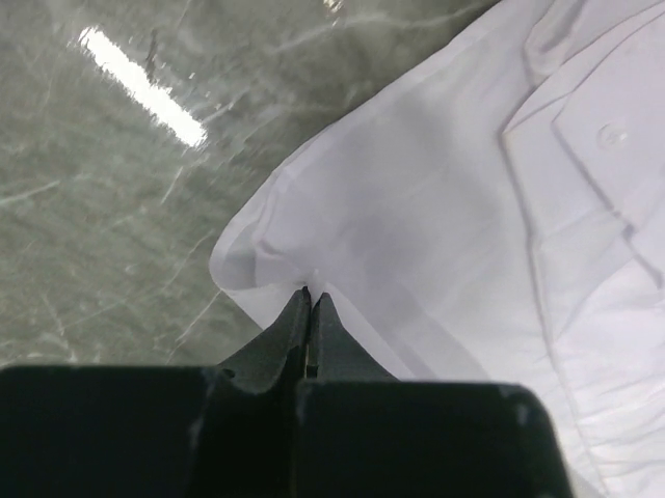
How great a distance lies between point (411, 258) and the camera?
203mm

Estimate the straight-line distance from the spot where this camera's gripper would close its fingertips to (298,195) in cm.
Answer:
5.6

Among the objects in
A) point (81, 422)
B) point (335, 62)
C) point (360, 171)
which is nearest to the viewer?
point (81, 422)

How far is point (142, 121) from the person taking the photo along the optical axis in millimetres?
163

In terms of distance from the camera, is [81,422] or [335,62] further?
[335,62]

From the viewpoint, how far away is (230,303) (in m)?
0.21

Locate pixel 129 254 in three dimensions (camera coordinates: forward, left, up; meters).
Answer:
(0.191, 0.095, -0.001)

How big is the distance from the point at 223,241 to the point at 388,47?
11.0 cm

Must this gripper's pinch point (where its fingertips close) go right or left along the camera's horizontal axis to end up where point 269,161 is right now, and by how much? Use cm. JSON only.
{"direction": "left", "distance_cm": 2.1}

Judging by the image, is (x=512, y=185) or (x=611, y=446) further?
(x=611, y=446)

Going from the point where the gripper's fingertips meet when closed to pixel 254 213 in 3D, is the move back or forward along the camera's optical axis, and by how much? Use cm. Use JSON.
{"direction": "forward", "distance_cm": 3.7}

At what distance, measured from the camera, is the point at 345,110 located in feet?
0.55

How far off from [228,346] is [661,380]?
26.5cm

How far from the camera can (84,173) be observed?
170 millimetres

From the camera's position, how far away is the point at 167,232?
18.7cm

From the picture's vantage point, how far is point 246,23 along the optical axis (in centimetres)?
14.9

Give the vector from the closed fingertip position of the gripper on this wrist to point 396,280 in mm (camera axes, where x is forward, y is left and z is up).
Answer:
(59, -39, 3)

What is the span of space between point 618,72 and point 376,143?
0.342 feet

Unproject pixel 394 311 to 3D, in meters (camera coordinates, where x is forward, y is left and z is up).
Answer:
(0.217, -0.034, -0.032)

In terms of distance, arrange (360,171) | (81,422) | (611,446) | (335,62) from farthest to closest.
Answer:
1. (611,446)
2. (360,171)
3. (335,62)
4. (81,422)

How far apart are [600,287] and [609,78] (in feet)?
0.35

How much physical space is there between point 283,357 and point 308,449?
0.06 m

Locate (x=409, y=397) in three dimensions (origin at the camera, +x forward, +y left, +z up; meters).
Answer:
(0.033, -0.006, -0.012)

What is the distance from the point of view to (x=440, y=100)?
0.17 meters

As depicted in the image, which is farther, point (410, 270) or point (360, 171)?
point (410, 270)

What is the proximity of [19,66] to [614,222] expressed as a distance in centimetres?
26.5

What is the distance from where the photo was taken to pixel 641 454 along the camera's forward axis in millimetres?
289
